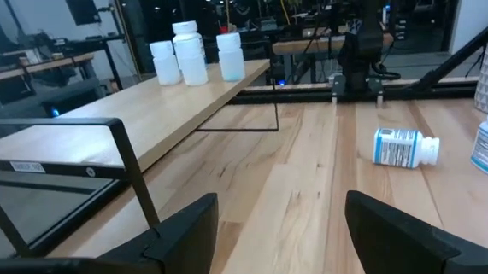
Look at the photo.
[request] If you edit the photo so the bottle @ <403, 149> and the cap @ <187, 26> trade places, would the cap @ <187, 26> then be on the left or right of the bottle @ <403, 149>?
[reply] Right
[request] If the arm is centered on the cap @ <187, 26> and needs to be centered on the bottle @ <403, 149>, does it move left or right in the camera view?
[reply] Right
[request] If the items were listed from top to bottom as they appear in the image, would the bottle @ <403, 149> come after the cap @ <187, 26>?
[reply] Yes
